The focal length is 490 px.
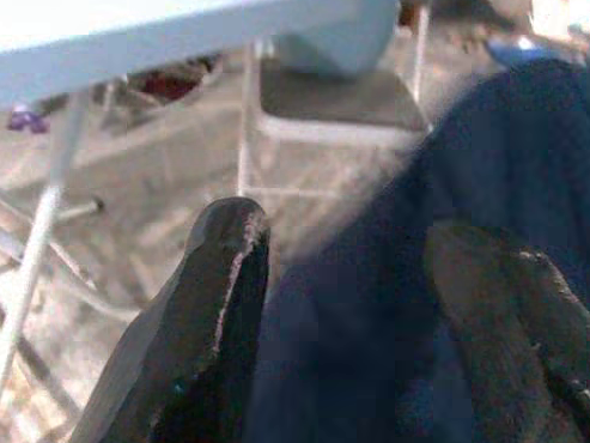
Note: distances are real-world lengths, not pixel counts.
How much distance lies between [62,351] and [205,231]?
983 millimetres

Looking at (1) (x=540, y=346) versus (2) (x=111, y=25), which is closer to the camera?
(1) (x=540, y=346)

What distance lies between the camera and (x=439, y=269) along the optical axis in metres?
0.096

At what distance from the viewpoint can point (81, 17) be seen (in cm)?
39.3

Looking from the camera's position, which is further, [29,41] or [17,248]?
[17,248]

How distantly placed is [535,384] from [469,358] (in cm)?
1.7

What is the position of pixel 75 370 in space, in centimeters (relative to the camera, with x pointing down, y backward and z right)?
(27.3, -91.9, -40.1)

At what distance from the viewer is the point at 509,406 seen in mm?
66

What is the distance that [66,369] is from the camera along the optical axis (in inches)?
36.17

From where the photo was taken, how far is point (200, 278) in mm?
71

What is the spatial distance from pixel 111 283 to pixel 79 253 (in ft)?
0.397

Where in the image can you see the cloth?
(558, 195)

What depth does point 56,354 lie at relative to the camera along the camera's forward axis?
935 mm

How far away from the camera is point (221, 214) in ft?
0.304

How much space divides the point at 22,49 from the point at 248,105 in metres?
0.710

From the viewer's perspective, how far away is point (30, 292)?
0.678 m

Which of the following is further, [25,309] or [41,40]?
[25,309]

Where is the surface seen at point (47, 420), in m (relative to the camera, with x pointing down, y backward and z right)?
(0.336, -0.852, -0.418)
